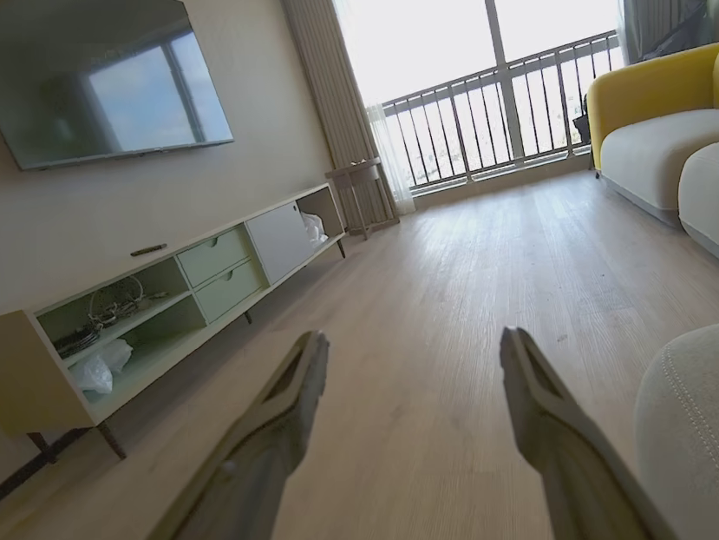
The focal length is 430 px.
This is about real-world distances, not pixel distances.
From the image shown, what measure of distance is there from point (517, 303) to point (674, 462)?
1.08m

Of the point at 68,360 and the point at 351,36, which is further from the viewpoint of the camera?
the point at 351,36

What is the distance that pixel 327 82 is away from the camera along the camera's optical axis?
338.1cm

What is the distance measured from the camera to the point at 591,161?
3.00 m

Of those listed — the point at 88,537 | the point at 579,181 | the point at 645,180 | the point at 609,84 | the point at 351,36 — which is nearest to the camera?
the point at 88,537

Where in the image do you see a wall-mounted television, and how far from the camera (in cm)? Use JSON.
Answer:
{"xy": [80, 55], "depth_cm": 169.7}

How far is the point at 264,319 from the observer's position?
7.111ft

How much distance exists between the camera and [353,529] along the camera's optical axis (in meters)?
0.79

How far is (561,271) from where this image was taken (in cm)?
152.4

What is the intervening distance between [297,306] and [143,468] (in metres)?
1.04

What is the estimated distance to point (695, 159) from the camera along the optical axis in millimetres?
1183

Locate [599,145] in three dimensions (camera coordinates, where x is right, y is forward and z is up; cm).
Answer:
(141.4, 238.7, 73.4)

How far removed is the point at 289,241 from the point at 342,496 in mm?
1506

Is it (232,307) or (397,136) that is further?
(397,136)

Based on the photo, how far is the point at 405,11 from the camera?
3262 mm

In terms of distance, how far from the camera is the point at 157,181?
6.567 ft

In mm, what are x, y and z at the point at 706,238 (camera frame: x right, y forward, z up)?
(1043, 1174, 96)

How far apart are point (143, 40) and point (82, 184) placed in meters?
0.75
